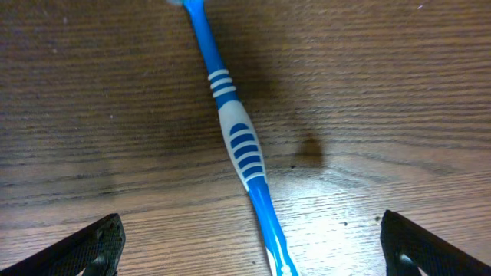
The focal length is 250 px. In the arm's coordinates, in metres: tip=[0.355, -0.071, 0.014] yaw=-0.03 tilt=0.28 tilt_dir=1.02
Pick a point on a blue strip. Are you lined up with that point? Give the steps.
Blue strip: at (248, 149)
Spot straight below the gripper: (236, 201)
Gap right in the picture ≈ 0.003 m
Gap up in the picture ≈ 0.029 m
Picture right, in the arm's axes = (cos(yaw), sin(yaw)) = (cos(-0.03), sin(-0.03)) = (1.000, -0.030)
Picture up, in the arm's axes = (-sin(yaw), cos(yaw)) = (0.030, 1.000)
Move = gap right × picture right + gap up × picture up = 0.003 × (1.000, -0.030) + 0.029 × (0.030, 1.000) = (0.004, 0.029) m
Target = tip + move = (0.355, -0.071) + (0.004, 0.029) = (0.359, -0.042) m
Length of the move = √(0.004² + 0.029²) = 0.029 m
Lined up (within 0.02 m)? 0.029 ≥ 0.02, so no
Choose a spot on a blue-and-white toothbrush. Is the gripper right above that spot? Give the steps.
Blue-and-white toothbrush: at (238, 129)
Spot straight below the gripper: (236, 201)
Gap right in the picture ≈ -0.001 m
Gap up in the picture ≈ 0.037 m
Picture right, in the arm's axes = (cos(yaw), sin(yaw)) = (cos(-0.03), sin(-0.03)) = (1.000, -0.030)
Picture up, in the arm's axes = (-sin(yaw), cos(yaw)) = (0.030, 1.000)
Move = gap right × picture right + gap up × picture up = -0.001 × (1.000, -0.030) + 0.037 × (0.030, 1.000) = (0.000, 0.037) m
Target = tip + move = (0.355, -0.071) + (0.000, 0.037) = (0.355, -0.034) m
Length of the move = √(0.000² + 0.037²) = 0.037 m
Lined up (within 0.02 m)? 0.037 ≥ 0.02, so no
